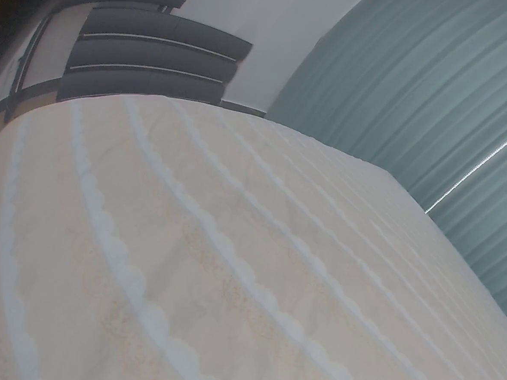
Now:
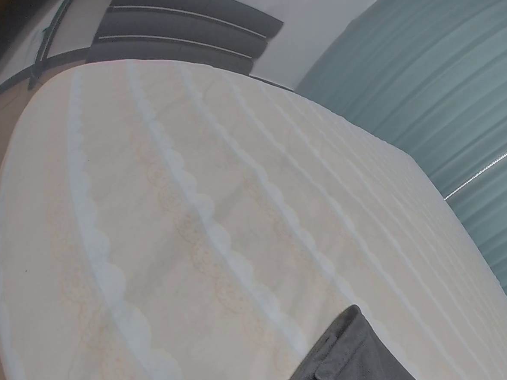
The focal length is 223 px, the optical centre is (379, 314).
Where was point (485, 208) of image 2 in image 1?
[470, 216]
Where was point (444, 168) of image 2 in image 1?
[426, 177]
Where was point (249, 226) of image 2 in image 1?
[190, 299]
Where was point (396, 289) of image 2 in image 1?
[380, 336]
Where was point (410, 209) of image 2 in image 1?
[391, 231]
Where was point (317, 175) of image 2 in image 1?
[280, 211]
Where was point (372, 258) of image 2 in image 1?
[349, 304]
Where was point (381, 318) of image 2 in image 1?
out of view
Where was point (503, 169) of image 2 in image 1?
[485, 175]
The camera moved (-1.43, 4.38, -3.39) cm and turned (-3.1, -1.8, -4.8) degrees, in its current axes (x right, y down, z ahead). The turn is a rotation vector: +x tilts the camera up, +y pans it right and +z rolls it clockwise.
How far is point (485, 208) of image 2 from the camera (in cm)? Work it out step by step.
Same point in image 1: (470, 216)
Lens distortion: too large to triangulate
Depth by eye ≈ 136.8 cm
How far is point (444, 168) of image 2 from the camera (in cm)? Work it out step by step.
Same point in image 1: (426, 177)
Lens distortion: too large to triangulate
Depth by eye ≈ 135.9 cm
